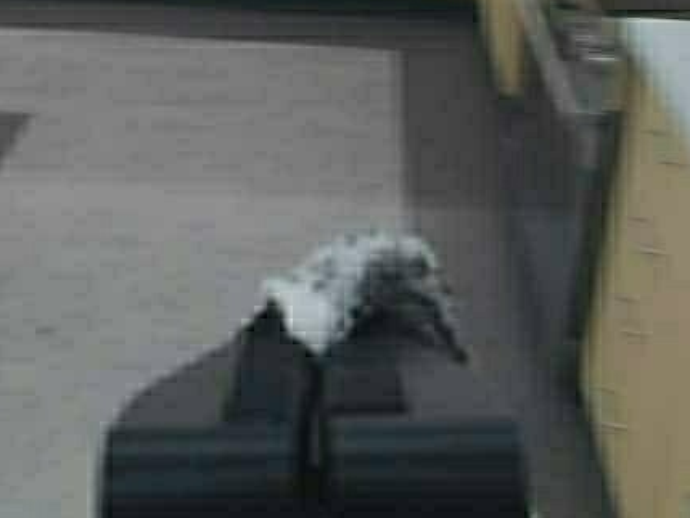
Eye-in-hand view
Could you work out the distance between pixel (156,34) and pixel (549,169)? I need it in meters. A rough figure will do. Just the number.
1.7
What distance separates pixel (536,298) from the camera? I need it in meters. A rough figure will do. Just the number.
2.2
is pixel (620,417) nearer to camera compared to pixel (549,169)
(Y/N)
Y
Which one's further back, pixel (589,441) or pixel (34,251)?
pixel (34,251)
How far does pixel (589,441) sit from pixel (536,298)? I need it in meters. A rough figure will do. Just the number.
0.4
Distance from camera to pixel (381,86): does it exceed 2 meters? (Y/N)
Y
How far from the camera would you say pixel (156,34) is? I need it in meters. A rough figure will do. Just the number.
3.3
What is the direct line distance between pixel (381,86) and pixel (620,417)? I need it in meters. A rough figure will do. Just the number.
1.6
